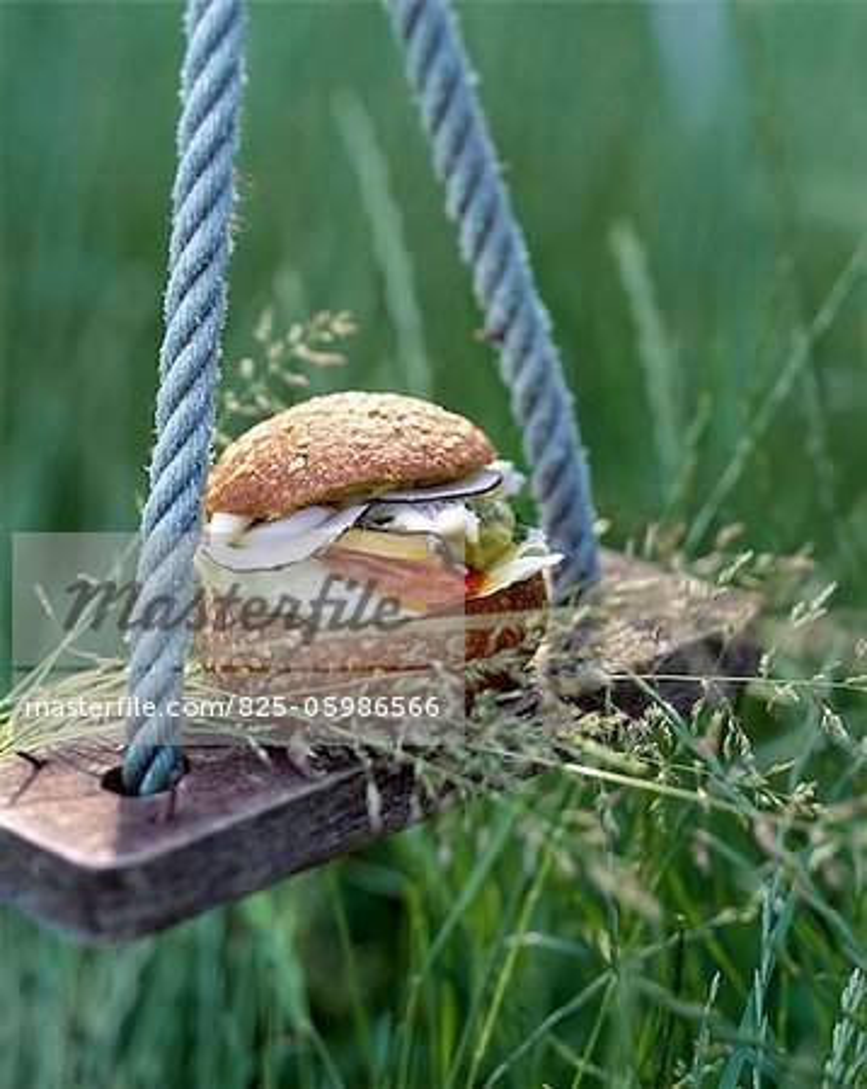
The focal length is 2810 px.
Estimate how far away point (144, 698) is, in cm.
79.7
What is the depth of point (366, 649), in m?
0.830
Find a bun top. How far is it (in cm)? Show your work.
Location: (342, 453)
Opposite edges: (209, 480), (480, 431)
Apparent size = √((480 - 209)² + (480 - 431)²) = 275 px
Real size ≈ 8.3 cm
Distance from the camera = focal length × real size / apparent size = 2810 × 8.3 / 275 = 84.8 cm
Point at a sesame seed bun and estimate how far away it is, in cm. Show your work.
Location: (374, 647)
Opposite edges: (202, 664), (546, 620)
Apparent size = √((546 - 202)² + (664 - 620)²) = 347 px
Real size ≈ 10.3 cm
Distance from the camera = focal length × real size / apparent size = 2810 × 10.3 / 347 = 83.4 cm
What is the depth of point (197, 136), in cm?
81.3
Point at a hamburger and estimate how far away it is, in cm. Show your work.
Location: (362, 548)
Opposite edges: (202, 567), (541, 533)
Apparent size = √((541 - 202)² + (567 - 533)²) = 341 px
Real size ≈ 10.2 cm
Distance from the camera = focal length × real size / apparent size = 2810 × 10.2 / 341 = 84.1 cm
